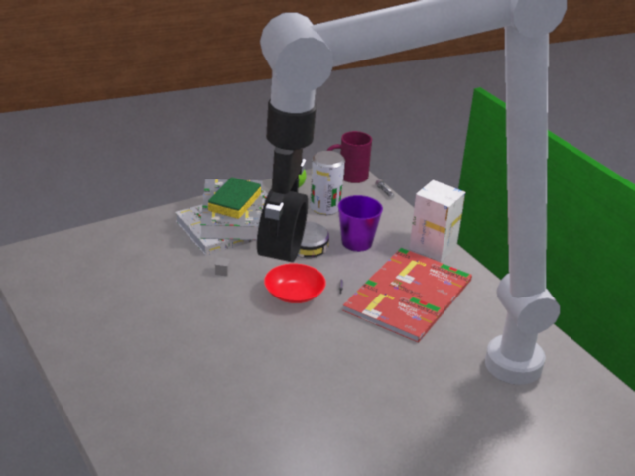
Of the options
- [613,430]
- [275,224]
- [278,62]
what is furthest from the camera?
[613,430]

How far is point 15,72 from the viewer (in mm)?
4120

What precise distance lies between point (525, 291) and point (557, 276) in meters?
0.751

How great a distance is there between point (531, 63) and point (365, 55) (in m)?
0.237

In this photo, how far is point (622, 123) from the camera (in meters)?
4.431

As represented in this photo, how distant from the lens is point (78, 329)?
65.94 inches

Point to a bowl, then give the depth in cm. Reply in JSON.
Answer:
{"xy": [295, 283], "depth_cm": 181.2}

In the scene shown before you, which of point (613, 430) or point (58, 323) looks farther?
point (58, 323)

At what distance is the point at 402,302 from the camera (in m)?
1.764

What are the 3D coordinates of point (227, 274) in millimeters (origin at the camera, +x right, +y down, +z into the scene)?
(-169, 68, 1823)

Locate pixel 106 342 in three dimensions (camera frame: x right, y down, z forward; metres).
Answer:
(-0.359, 0.178, 1.651)

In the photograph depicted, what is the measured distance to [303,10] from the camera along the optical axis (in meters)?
4.494

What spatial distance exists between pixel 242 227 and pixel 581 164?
0.754 metres

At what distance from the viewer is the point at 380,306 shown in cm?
175.1

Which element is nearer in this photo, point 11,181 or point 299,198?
point 299,198

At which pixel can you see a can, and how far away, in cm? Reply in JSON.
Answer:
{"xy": [326, 182], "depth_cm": 197.0}

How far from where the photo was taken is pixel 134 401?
153.8 cm

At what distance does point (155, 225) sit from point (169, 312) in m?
0.284

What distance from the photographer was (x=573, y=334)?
2.244 metres
